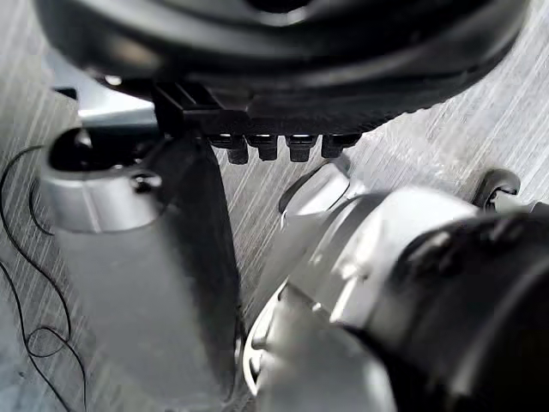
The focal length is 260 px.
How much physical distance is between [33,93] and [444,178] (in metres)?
1.054

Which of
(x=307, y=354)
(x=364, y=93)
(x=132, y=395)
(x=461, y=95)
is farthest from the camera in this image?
(x=132, y=395)

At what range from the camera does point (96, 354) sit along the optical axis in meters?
0.773

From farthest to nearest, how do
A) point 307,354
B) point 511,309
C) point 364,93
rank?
point 307,354 → point 511,309 → point 364,93

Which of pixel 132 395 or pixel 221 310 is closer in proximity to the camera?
pixel 221 310

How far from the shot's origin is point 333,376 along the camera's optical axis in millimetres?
99

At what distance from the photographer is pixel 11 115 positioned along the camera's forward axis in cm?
68.4

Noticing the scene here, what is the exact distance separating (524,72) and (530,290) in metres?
0.737

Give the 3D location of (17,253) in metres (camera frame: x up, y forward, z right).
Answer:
(-0.127, 0.748, -0.763)

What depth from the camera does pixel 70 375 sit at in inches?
31.27

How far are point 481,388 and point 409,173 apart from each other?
2.014ft

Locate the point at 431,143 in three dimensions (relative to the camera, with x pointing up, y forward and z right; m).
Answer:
(0.153, 0.599, 0.350)

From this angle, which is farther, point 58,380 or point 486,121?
point 58,380

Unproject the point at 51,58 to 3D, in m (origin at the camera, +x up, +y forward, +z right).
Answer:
(0.025, 0.042, -0.038)

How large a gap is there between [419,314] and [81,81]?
0.119 metres

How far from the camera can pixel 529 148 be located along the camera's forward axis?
578 millimetres

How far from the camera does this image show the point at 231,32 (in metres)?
0.040

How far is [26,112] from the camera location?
67.7 cm

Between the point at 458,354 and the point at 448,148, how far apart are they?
643mm

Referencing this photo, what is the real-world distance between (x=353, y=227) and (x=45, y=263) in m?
0.931

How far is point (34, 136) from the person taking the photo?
2.247 ft

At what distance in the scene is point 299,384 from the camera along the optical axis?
0.109 meters

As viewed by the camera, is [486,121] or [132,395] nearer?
[486,121]
